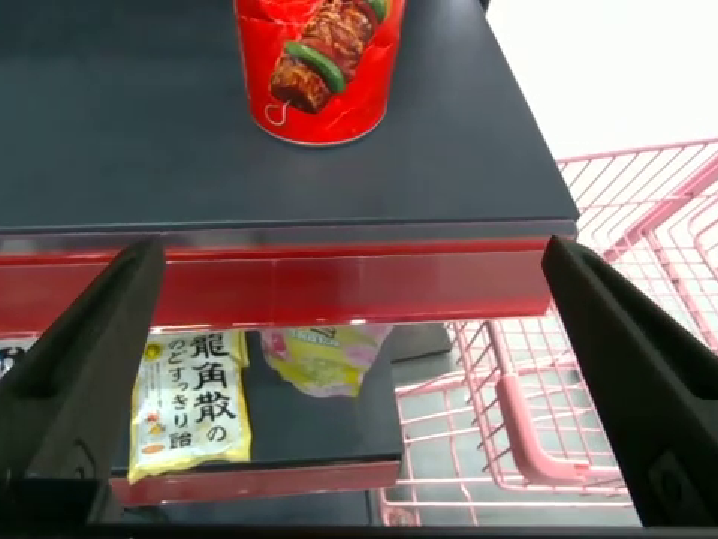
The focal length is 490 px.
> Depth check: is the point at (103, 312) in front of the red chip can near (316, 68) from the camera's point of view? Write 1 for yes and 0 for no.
1
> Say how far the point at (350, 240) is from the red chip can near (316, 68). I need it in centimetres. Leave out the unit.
7.1
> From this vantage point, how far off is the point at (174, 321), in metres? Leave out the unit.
0.212
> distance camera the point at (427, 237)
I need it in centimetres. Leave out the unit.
20.9
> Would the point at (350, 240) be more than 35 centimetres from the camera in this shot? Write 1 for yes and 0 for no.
0
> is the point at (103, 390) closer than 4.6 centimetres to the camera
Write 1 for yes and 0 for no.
0
